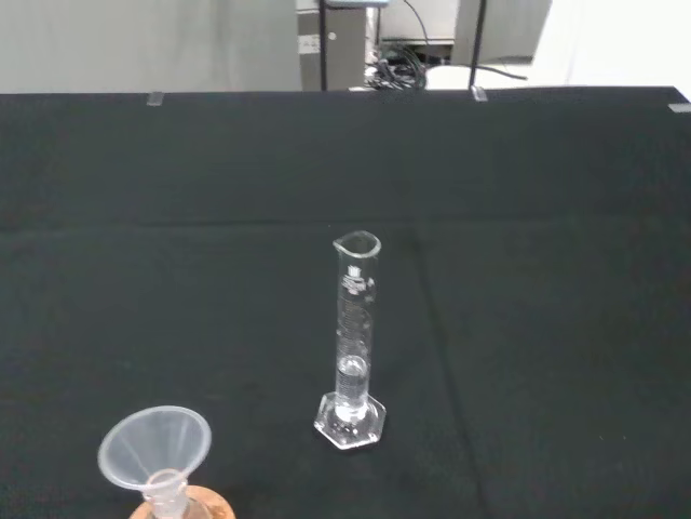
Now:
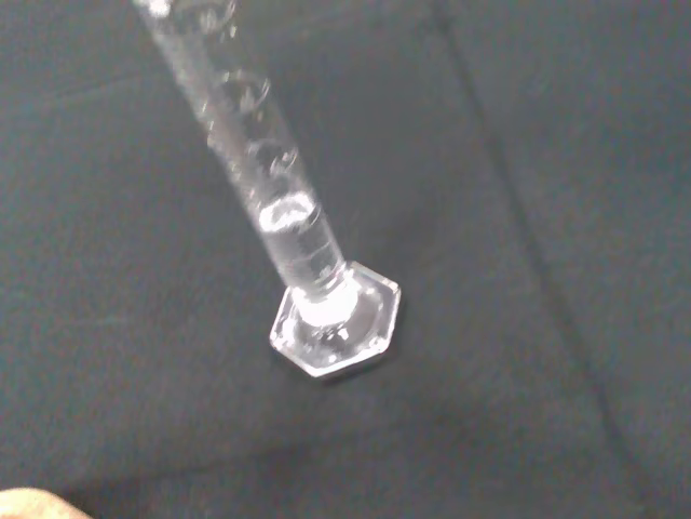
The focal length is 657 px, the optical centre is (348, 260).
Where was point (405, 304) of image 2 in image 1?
[387, 418]
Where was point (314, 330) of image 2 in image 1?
[342, 423]
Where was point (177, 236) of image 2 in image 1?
[252, 348]
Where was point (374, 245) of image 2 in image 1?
[371, 380]
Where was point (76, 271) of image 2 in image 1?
[187, 357]
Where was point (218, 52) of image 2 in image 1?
[362, 307]
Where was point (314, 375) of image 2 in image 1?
[340, 448]
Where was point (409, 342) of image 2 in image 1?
[389, 439]
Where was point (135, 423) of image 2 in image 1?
[237, 456]
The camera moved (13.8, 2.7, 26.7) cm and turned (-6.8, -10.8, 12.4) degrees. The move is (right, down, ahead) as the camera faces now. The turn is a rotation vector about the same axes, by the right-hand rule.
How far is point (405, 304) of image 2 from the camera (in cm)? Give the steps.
Same point in image 1: (387, 418)
Lens distortion: small
With the camera's turn undone = (387, 418) rotated by (6.8, 10.8, -12.4) degrees = (537, 316)
Shift in x = 537 − 405 = 132 px
Pixels from centre = 537 − 348 = 189 px
Depth = (focal length × move right − pixels from centre × move ahead) ÷ shift = (657 × 13.8 − 189 × 26.7) ÷ 132 = (9066.6 − 5046.3) ÷ 132 = 4020.3 ÷ 132 = 30.5 cm
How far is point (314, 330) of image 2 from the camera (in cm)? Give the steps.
Same point in image 1: (342, 423)
Lens distortion: small
With the camera's turn undone = (342, 423) rotated by (6.8, 10.8, -12.4) degrees = (492, 329)
Shift in x = 492 − 314 = 178 px
Pixels from centre = 492 − 348 = 144 px
Depth = (focal length × move right − pixels from centre × move ahead) ÷ shift = (657 × 13.8 − 144 × 26.7) ÷ 178 = (9066.6 − 3844.8) ÷ 178 = 5221.8 ÷ 178 = 29.3 cm
